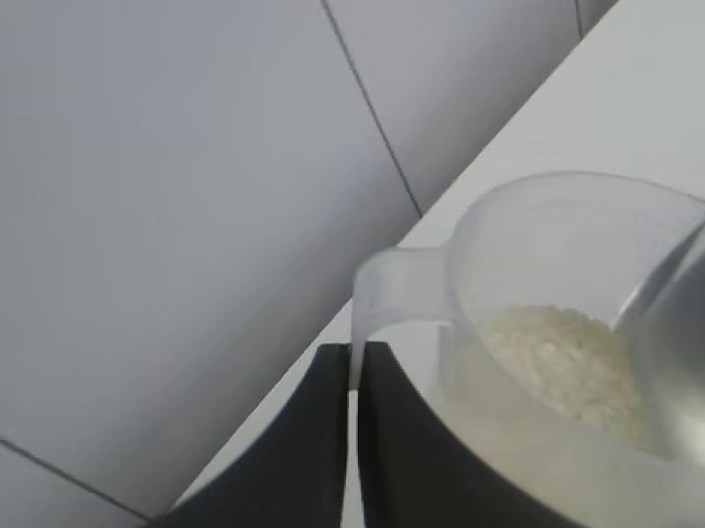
**the depth at the surface at (x=38, y=229)?**
Approximately 0.347 metres.

**how far away is the surface at (x=393, y=491) from the camera in this shot**
0.068 metres, roughly.

**Which one is closer to the lens, the surface at (x=552, y=162) or the surface at (x=119, y=340), in this image?**
Looks like the surface at (x=119, y=340).

**which is deeper the surface at (x=633, y=102) or the surface at (x=283, y=468)**
The surface at (x=633, y=102) is farther.

**Give me the range from the camera to the surface at (x=348, y=57).**
I'd estimate 0.462 metres.

